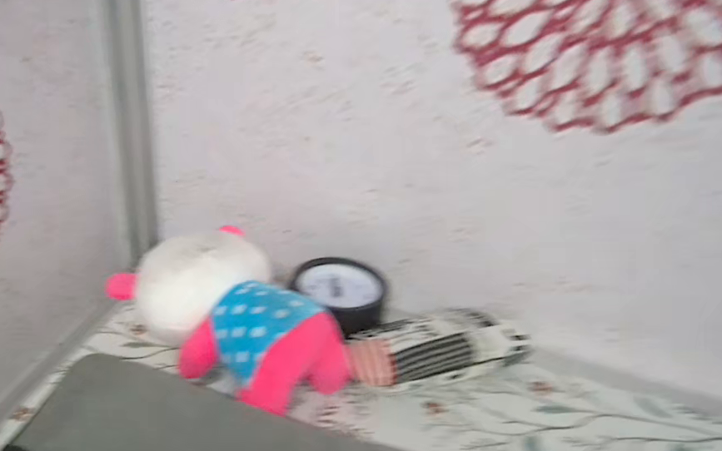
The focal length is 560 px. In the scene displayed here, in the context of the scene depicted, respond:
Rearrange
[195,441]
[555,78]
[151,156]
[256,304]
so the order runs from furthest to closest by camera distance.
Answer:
[151,156], [555,78], [256,304], [195,441]

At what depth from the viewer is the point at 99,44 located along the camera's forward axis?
20.51 inches

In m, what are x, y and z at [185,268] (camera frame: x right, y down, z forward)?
(-0.149, 0.033, 0.453)

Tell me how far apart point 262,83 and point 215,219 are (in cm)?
15.3

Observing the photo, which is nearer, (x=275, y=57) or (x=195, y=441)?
(x=195, y=441)

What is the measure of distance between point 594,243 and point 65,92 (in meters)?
0.47

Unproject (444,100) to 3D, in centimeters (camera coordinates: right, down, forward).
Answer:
(6.0, -9.4, 51.6)

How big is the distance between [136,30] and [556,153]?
0.39 metres

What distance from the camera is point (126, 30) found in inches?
20.99

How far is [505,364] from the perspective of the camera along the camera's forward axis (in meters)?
0.51

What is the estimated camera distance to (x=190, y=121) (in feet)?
1.91

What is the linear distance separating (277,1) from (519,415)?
38.0cm

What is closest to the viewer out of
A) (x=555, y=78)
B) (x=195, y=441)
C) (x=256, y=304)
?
(x=195, y=441)

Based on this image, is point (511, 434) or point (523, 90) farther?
point (523, 90)

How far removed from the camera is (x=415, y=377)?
46.8 cm

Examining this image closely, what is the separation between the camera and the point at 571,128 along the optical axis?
50.1 cm

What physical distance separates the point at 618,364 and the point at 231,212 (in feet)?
1.26

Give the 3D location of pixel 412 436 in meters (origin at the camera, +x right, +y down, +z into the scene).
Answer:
(0.035, 0.148, 0.424)

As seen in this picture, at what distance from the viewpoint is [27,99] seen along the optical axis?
0.44 metres

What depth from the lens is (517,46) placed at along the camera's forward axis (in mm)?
490

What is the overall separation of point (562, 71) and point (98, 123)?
40.6 centimetres

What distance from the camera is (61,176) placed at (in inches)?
19.28

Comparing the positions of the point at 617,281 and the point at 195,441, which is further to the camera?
the point at 617,281
